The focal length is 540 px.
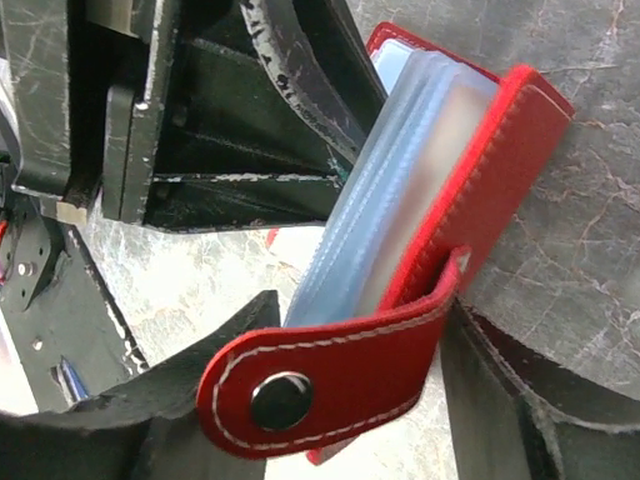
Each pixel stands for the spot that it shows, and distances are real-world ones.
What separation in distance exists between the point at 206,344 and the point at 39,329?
34.5 centimetres

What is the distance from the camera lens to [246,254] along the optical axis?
26.1 centimetres

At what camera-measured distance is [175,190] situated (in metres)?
0.149

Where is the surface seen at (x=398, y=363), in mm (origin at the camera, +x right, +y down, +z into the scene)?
(13, 21, 90)

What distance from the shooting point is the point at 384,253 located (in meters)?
0.125

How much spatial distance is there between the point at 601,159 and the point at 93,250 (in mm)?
311

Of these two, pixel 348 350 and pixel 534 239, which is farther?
pixel 534 239

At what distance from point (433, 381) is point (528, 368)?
0.353 feet

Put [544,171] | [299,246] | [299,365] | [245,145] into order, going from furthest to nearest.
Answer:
[299,246]
[544,171]
[245,145]
[299,365]

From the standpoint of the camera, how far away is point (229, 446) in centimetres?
7.8

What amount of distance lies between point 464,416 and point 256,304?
0.054 meters

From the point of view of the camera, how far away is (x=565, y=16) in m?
0.164

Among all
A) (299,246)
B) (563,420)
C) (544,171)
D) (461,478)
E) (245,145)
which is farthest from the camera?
(299,246)

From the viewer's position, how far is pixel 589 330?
0.156 metres

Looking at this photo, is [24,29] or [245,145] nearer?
[24,29]

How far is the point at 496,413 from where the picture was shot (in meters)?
0.082

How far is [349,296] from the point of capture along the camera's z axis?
127 millimetres

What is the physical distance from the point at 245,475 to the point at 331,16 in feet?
0.361

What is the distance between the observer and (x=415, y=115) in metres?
0.122

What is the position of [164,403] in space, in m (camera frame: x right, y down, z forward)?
(-0.021, 0.022, 0.076)

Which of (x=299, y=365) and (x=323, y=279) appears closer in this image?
(x=299, y=365)

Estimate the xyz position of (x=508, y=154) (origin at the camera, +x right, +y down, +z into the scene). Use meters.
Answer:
(0.045, -0.020, 0.125)

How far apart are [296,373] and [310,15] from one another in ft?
0.321
